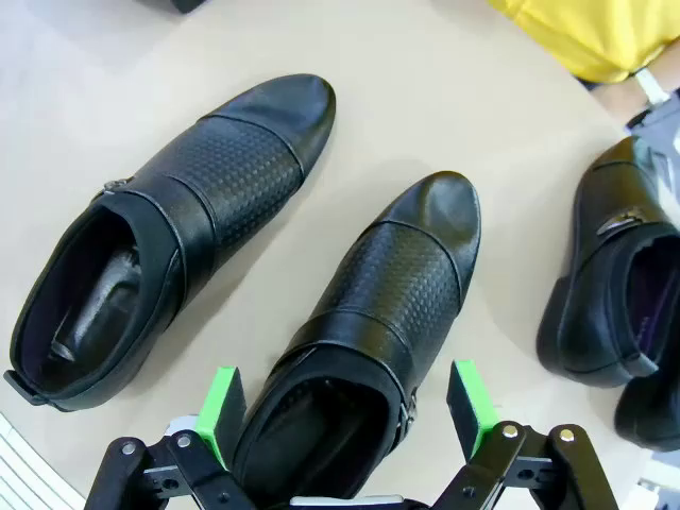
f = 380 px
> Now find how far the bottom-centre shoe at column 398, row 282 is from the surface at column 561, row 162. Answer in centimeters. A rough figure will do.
23
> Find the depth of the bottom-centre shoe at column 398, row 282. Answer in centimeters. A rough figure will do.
21
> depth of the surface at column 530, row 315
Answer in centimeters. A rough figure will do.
29
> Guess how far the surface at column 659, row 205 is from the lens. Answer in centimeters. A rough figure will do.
26
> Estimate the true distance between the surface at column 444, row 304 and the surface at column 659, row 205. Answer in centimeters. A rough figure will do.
23
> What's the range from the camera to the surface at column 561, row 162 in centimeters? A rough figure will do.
31
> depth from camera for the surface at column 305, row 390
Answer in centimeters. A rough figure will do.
17
